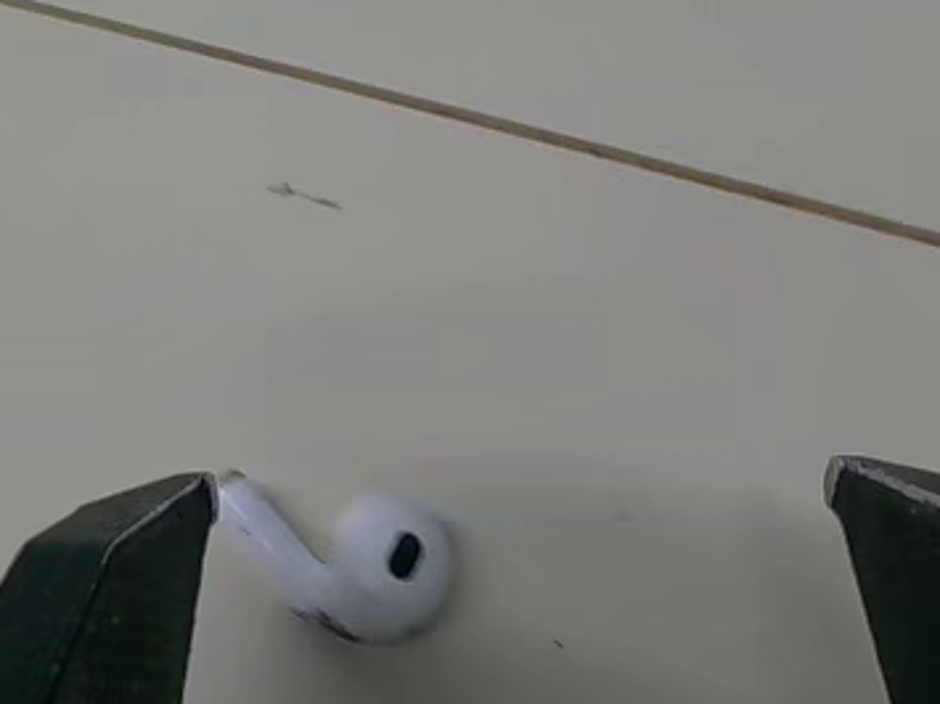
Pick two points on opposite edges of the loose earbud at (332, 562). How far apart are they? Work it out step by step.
Physical size ≈ 2.5 cm
Opposite edges: (258, 551), (455, 581)
Size in pixels = √((455 − 258)² + (581 − 551)²) = 199 px
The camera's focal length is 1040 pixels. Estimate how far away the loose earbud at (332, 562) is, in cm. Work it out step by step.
Depth = focal length × physical size / size in pixels = 1040 × 2.5 / 199 = 13.1 cm
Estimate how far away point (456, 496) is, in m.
0.134
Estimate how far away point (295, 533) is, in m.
0.131
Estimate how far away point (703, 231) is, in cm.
15.8
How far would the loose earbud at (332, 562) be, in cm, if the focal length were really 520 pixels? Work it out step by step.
Depth = focal length × physical size / size in pixels = 520 × 2.5 / 199 = 6.5 cm
